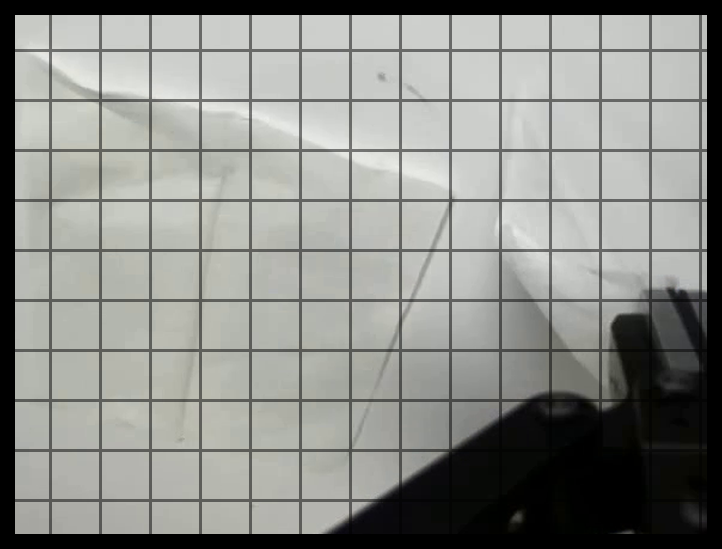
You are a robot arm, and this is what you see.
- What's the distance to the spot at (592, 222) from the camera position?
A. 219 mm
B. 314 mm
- B
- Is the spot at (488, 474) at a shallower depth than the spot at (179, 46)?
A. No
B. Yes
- B
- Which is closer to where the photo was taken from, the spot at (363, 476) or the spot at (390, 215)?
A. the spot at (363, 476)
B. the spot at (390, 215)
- B
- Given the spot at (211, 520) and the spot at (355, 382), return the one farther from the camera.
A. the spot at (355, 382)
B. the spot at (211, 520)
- B
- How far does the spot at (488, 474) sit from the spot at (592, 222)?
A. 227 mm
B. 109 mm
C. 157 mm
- A
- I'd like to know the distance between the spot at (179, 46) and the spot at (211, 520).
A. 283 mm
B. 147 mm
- A
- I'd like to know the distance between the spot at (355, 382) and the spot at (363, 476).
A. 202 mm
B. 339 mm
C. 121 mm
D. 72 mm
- D
